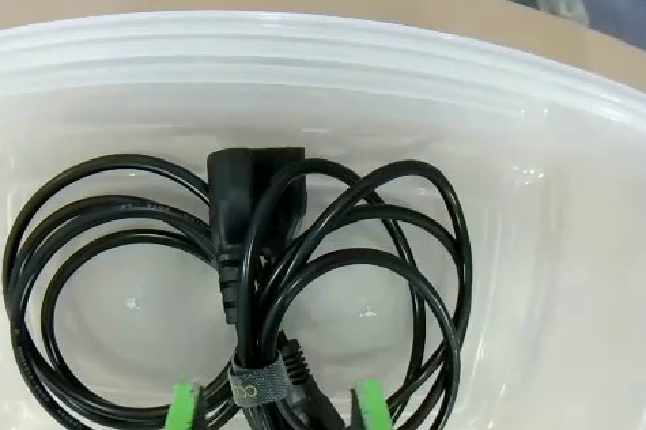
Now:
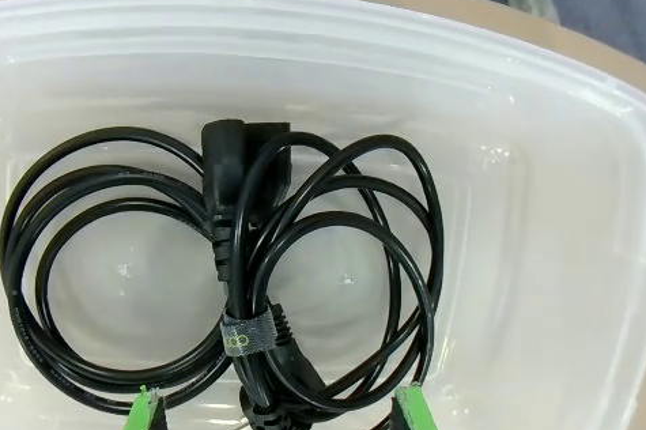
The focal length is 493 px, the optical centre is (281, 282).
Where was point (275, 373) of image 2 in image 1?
[287, 421]
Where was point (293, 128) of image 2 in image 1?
[307, 154]
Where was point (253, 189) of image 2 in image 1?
[262, 227]
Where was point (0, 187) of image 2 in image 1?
[1, 217]
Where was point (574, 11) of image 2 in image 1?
[603, 7]
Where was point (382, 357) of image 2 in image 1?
[405, 395]
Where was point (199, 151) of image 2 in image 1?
[205, 180]
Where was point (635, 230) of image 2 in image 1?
out of view
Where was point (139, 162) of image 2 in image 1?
[143, 191]
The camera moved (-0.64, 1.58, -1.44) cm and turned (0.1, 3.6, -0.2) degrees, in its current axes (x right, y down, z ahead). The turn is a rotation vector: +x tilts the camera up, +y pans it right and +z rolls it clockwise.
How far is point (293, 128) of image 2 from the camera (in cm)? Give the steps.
Same point in image 1: (307, 154)
Lens distortion: small
With the camera's turn undone = (307, 154) rotated by (-0.1, -3.6, 0.2) degrees = (276, 155)
Shift in y = 155 - 128 = 27 px
Pixels from centre = 155 - 282 = -127 px
Depth = (focal length * move down - pixels from centre * move ahead) / shift = (493 * 1.58 - (-127) * (-1.44)) / 27 = (778.94 - 182.88) / 27 = 596.06 / 27 = 22.1 cm
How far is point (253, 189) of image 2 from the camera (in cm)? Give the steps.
Same point in image 1: (262, 227)
Lens distortion: small
With the camera's turn undone = (262, 227) rotated by (-0.1, -3.6, 0.2) degrees = (231, 228)
Shift in y = 228 - 189 = 39 px
Pixels from centre = 228 - 282 = -54 px
Depth = (focal length * move down - pixels from centre * move ahead) / shift = (493 * 1.58 - (-54) * (-1.44)) / 39 = (778.94 - 77.76) / 39 = 701.18 / 39 = 18.0 cm
